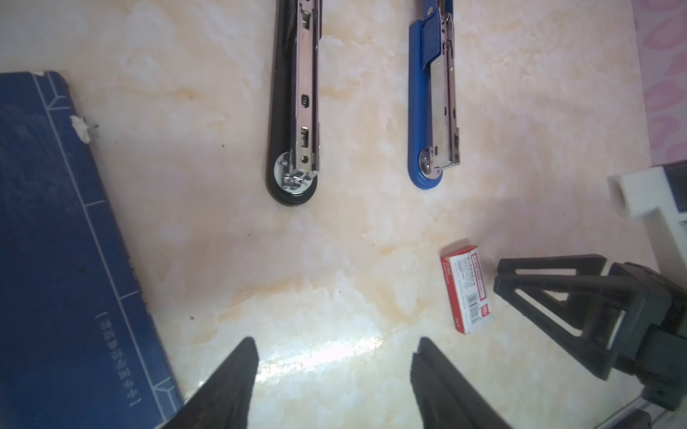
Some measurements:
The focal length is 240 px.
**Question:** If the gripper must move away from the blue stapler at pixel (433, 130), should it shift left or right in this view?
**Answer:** Left.

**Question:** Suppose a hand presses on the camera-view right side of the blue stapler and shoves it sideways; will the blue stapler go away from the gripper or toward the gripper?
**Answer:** Toward the gripper.

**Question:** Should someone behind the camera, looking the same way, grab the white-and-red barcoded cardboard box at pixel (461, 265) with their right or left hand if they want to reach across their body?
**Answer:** Left.

